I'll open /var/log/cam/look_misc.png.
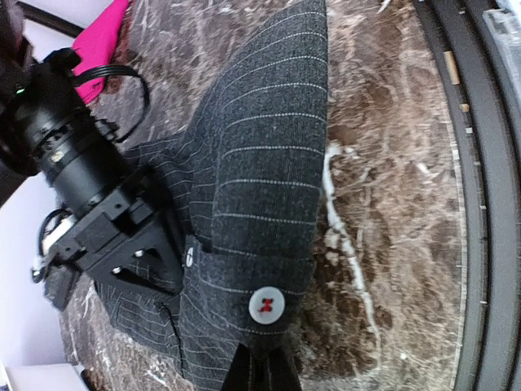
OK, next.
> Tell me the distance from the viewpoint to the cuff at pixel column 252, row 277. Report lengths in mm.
Approx. 83 millimeters
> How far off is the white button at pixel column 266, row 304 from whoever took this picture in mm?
Approx. 80 millimeters
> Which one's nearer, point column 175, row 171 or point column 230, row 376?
Point column 230, row 376
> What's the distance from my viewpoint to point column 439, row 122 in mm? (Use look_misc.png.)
Approx. 160 millimeters
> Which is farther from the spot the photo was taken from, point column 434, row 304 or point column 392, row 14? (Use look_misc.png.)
Point column 392, row 14
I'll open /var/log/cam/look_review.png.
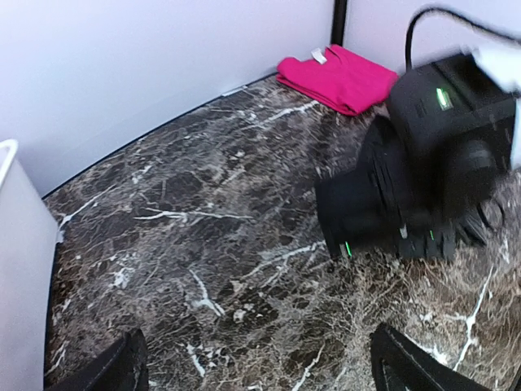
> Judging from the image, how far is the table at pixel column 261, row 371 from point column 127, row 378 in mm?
Approx. 216 millimeters
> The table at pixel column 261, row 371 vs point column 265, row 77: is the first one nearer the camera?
Yes
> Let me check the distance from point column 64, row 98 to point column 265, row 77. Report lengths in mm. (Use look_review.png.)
Approx. 463 millimeters
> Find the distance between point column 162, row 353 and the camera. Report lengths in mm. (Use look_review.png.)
Approx. 264 millimeters
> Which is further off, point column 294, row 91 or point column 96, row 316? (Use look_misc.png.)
Point column 96, row 316
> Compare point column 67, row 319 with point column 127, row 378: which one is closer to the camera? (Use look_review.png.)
Point column 127, row 378
